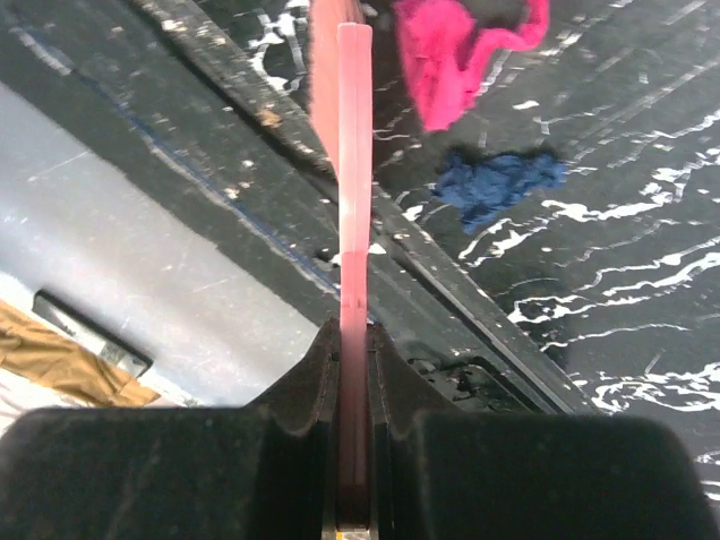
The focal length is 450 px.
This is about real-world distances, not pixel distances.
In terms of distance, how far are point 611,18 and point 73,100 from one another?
0.975ft

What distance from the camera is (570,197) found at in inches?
8.53

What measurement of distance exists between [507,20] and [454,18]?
0.067 ft

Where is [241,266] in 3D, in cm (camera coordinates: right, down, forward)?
(-9.5, -0.3, 35.6)

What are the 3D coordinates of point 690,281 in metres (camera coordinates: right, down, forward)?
(0.173, 0.006, 0.229)

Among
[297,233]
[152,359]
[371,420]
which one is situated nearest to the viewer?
[371,420]

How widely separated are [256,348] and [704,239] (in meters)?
0.380

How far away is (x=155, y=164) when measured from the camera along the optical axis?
299mm

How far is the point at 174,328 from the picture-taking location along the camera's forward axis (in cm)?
48.6

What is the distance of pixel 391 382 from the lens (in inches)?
3.63

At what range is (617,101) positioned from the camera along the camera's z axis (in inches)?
6.99

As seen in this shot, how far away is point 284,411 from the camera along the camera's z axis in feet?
0.252

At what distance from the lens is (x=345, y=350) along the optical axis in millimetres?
113

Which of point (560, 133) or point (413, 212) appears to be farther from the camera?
point (413, 212)

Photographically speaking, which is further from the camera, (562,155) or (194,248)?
(194,248)

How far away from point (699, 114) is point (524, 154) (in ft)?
0.217

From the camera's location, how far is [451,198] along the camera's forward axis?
21.8cm

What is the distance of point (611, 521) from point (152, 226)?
377 mm

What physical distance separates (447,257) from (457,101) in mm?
111

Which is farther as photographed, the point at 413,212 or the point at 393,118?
the point at 413,212

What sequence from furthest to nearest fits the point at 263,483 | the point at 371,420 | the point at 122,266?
the point at 122,266
the point at 371,420
the point at 263,483

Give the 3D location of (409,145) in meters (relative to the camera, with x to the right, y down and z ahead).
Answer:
(0.025, -0.063, 0.224)

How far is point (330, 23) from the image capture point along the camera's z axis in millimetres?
192
